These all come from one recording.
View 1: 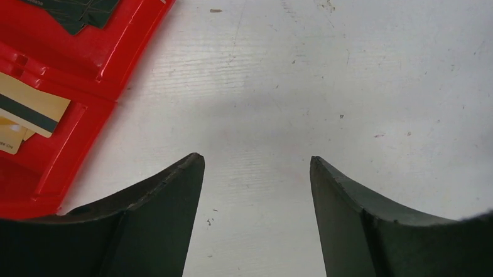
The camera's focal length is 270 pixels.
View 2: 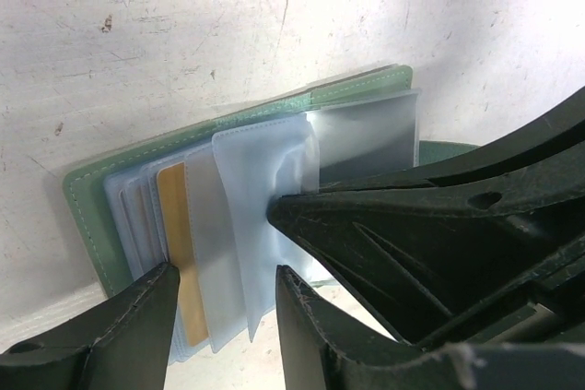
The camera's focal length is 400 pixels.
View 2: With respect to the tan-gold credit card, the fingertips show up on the right side of the frame.
